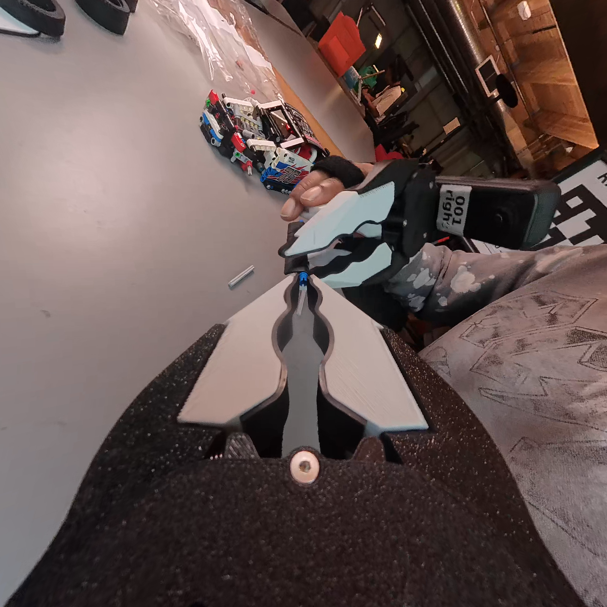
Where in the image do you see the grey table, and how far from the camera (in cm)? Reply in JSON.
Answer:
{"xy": [98, 197], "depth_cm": 17.6}

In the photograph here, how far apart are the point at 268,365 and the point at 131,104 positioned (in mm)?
302

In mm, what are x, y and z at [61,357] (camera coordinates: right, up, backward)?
(-118, -26, -124)

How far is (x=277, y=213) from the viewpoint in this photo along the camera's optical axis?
343 mm

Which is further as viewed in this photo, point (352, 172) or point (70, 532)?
point (352, 172)

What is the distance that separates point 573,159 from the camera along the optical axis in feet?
13.93

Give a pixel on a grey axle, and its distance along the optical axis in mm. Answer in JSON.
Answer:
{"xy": [241, 276], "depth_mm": 232}

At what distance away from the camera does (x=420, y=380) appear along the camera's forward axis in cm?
7.5

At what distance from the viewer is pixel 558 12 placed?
8.394 feet

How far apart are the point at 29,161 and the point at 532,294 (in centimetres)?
46.3

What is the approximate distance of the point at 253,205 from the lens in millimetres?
310

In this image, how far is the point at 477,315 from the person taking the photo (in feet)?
1.07

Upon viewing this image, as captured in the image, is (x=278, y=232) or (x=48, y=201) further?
(x=278, y=232)

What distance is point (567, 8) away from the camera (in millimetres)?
2514

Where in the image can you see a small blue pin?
[302,278]

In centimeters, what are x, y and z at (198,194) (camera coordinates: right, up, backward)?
(-10.2, 10.7, -24.9)

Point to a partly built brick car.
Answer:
(259, 131)

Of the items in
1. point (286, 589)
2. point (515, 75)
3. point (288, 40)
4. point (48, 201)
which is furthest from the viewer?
point (515, 75)

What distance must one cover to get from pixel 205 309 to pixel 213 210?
0.11 metres

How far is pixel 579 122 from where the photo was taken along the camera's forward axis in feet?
13.28

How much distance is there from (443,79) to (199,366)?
6939 millimetres
